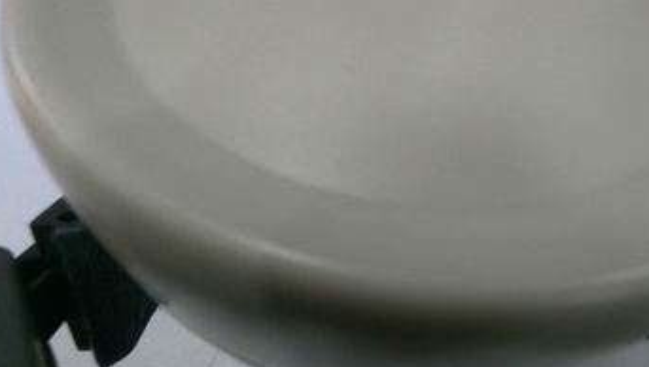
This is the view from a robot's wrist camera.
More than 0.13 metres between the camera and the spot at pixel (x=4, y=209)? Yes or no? Yes.
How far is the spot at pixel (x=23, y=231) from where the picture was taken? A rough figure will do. 0.21 metres.
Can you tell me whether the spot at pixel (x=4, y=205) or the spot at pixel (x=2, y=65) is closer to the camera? The spot at pixel (x=4, y=205).
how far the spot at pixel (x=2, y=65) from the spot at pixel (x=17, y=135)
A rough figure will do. 0.06 metres.
